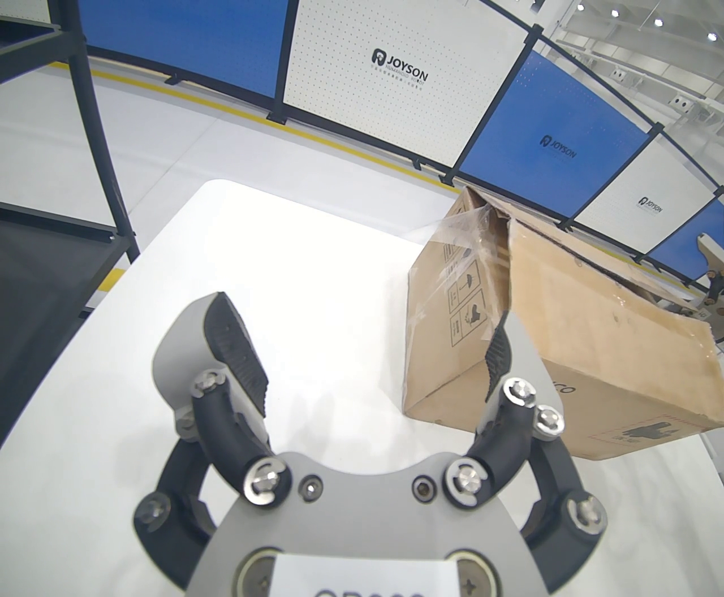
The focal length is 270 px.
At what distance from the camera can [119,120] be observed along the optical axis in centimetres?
132.1

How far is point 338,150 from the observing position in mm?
1986

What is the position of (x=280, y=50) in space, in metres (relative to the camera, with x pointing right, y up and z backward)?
(-0.555, 1.556, -1.600)

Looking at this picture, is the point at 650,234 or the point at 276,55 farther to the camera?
the point at 650,234

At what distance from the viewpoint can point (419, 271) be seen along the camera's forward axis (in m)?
0.39

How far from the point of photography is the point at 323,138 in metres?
2.01

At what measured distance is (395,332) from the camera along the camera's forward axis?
0.37 meters

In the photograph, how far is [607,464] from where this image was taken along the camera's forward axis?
35.7 centimetres

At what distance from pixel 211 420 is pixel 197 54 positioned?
240.6 centimetres

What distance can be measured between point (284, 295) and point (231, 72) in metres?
2.14

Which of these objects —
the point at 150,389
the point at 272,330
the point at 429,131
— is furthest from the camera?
the point at 429,131

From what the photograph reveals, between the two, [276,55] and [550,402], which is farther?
[276,55]

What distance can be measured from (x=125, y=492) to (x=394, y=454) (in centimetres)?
22.5

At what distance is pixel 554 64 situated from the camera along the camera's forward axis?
173.0 cm

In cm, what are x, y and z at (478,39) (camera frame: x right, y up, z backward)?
(71.1, 168.3, -163.3)

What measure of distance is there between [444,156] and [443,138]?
0.460 feet

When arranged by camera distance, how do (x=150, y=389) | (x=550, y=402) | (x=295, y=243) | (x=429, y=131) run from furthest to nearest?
(x=429, y=131)
(x=295, y=243)
(x=150, y=389)
(x=550, y=402)

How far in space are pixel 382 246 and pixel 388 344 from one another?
0.619ft

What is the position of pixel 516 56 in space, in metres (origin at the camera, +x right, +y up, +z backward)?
(0.997, 1.645, -1.703)

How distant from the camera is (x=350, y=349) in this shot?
1.067ft

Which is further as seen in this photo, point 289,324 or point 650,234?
point 650,234

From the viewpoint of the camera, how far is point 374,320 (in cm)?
36.4

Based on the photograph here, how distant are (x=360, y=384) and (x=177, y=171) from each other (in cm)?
149.7
